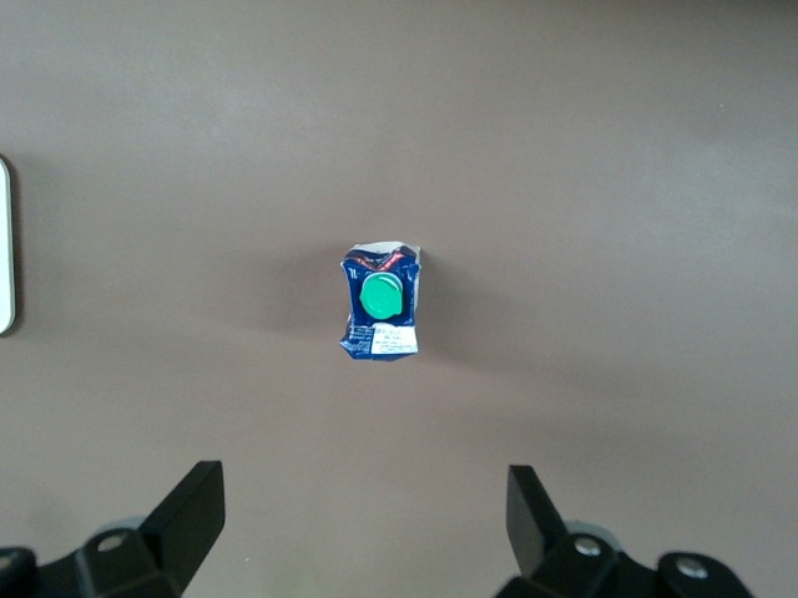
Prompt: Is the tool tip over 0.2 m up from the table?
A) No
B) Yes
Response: B

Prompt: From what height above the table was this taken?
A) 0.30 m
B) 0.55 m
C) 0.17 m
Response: B

